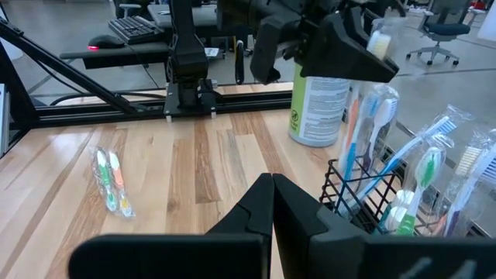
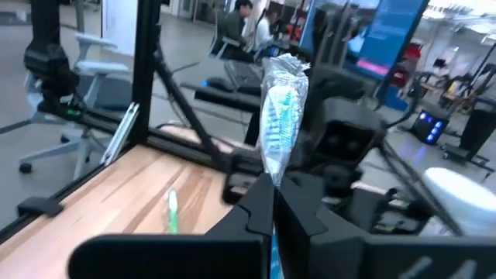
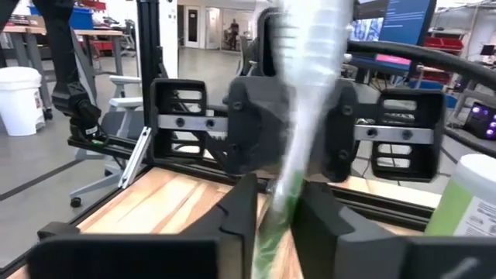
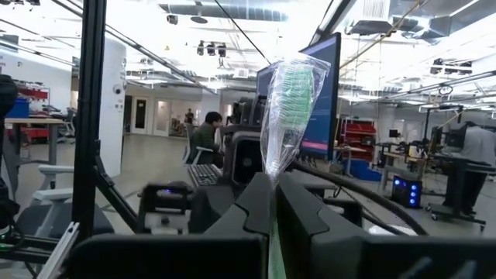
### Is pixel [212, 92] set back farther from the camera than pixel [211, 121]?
yes

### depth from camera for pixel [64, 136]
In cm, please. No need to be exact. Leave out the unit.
453

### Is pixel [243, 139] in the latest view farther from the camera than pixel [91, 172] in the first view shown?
no

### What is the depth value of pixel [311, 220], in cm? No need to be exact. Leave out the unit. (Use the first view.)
6

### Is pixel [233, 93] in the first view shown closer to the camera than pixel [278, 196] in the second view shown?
no

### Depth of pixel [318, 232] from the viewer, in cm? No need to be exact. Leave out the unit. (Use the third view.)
7

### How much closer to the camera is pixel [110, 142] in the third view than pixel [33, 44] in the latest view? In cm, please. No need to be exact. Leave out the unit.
400

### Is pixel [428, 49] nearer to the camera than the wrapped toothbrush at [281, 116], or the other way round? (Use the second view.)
wrapped toothbrush at [281, 116]

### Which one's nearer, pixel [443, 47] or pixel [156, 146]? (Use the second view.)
pixel [156, 146]

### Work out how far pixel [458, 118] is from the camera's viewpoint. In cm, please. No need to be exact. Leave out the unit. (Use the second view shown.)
421

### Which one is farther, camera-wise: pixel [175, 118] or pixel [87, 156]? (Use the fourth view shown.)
pixel [175, 118]

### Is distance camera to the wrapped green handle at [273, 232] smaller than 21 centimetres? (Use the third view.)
yes

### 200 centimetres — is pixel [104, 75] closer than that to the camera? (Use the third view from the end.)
yes

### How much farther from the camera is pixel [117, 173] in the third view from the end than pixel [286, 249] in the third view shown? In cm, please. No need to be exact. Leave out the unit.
8

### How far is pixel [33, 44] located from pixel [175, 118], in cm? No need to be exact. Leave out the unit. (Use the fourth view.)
294

